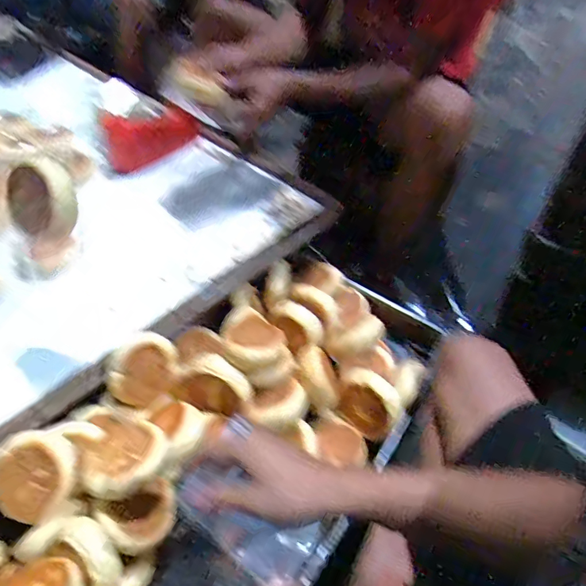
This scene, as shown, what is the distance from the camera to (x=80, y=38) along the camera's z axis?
55.34 inches

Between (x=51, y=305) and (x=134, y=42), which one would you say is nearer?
(x=51, y=305)

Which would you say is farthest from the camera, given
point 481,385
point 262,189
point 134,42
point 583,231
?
point 134,42

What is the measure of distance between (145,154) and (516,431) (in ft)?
2.815

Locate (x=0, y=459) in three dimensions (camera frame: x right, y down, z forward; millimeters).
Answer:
(-334, 190, 521)

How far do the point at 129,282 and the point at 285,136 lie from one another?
423 mm

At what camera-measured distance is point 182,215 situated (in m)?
0.842

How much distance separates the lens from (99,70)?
1.407m

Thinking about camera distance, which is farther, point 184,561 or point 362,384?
point 362,384

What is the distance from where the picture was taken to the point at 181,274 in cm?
73.2

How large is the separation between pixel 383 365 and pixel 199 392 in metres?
0.291

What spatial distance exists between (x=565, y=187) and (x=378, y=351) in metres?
0.361

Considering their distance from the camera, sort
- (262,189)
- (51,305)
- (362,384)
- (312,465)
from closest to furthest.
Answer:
1. (312,465)
2. (362,384)
3. (51,305)
4. (262,189)

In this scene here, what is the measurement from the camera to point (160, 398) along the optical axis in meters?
0.625

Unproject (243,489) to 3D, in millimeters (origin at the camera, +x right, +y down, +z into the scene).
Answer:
(-64, 253, 587)

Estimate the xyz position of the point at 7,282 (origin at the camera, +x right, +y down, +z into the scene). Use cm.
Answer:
(-44.6, -1.7, 71.1)

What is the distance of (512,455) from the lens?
1.852 ft

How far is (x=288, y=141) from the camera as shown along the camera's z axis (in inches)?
35.77

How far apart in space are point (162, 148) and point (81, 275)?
1.272 ft

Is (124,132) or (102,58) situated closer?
(124,132)

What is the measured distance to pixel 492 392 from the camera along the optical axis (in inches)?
22.85

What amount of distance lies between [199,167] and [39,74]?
797 millimetres

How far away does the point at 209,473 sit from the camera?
1.905 ft
